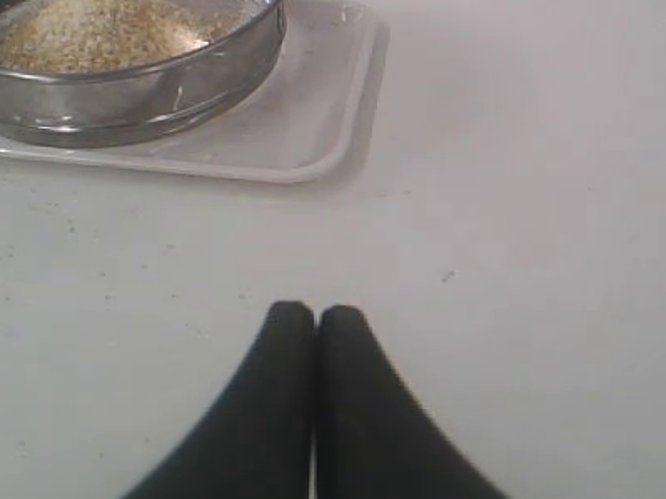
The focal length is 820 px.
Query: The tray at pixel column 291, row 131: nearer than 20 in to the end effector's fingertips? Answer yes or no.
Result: yes
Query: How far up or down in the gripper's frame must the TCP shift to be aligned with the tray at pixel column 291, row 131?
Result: down by 3.2 in
